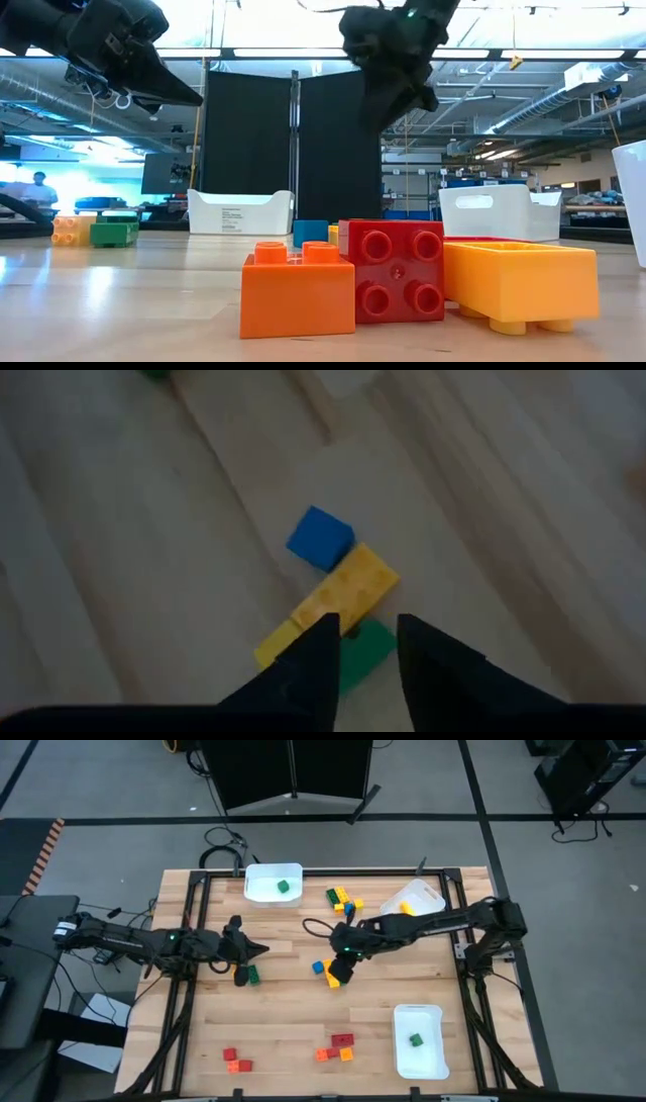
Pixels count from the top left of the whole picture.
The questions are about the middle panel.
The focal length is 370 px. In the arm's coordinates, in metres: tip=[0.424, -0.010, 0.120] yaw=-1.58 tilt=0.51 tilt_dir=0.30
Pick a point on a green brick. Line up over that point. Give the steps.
Green brick: pixel (363, 650)
Going straight down, the gripper lands at: (385, 619)
Gap right in the picture ≈ -0.013 m
Gap up in the picture ≈ -0.016 m
Picture right, in the arm's axes = (cos(yaw), sin(yaw)) = (cos(-1.58), sin(-1.58)) = (-0.009, -1.000)
Picture up, in the arm's axes = (-sin(yaw), cos(yaw)) = (1.000, -0.009)
Move = gap right × picture right + gap up × picture up = -0.013 × (-0.009, -1.000) + (-0.016) × (1.000, -0.009) = (-0.016, 0.013) m
Target = tip + move = (0.424, -0.010) + (-0.016, 0.013) = (0.408, 0.003) m
Distance to move = √((-0.016)² + 0.013²) = 0.021 m
Lined up before moving (within 0.02 m)? 0.021 ≥ 0.02, so no
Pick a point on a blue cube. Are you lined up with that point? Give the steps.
Blue cube: pixel (318, 537)
Going straight down, the gripper lands at: (385, 619)
Gap right in the picture ≈ -0.038 m
Gap up in the picture ≈ 0.049 m
Picture right, in the arm's axes = (cos(yaw), sin(yaw)) = (cos(-1.58), sin(-1.58)) = (-0.009, -1.000)
Picture up, in the arm's axes = (-sin(yaw), cos(yaw)) = (1.000, -0.009)
Move = gap right × picture right + gap up × picture up = -0.038 × (-0.009, -1.000) + 0.049 × (1.000, -0.009) = (0.049, 0.038) m
Target = tip + move = (0.424, -0.010) + (0.049, 0.038) = (0.473, 0.028) m
Distance to move = √(0.049² + 0.038²) = 0.062 m
Lined up (within 0.02 m)? 0.062 ≥ 0.02, so no
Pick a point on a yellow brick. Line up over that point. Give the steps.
Yellow brick: pixel (339, 596)
Going straight down, the gripper lands at: (385, 619)
Gap right in the picture ≈ -0.028 m
Gap up in the picture ≈ 0.015 m
Picture right, in the arm's axes = (cos(yaw), sin(yaw)) = (cos(-1.58), sin(-1.58)) = (-0.009, -1.000)
Picture up, in the arm's axes = (-sin(yaw), cos(yaw)) = (1.000, -0.009)
Move = gap right × picture right + gap up × picture up = -0.028 × (-0.009, -1.000) + 0.015 × (1.000, -0.009) = (0.015, 0.028) m
Target = tip + move = (0.424, -0.010) + (0.015, 0.028) = (0.439, 0.018) m
Distance to move = √(0.015² + 0.028²) = 0.032 m
Lined up before moving (within 0.02 m)? 0.032 ≥ 0.02, so no
